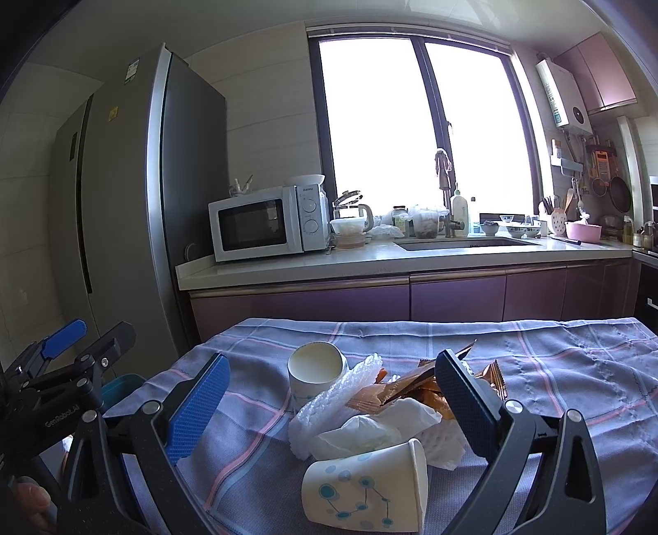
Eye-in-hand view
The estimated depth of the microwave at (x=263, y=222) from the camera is 903 millimeters.
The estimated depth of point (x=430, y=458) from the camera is 167 millimeters.
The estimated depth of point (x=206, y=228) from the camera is 1000 millimeters.
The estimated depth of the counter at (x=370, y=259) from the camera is 713 millimeters.
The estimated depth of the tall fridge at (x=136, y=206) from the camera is 616 millimeters.
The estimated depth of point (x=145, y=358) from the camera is 763 millimeters.
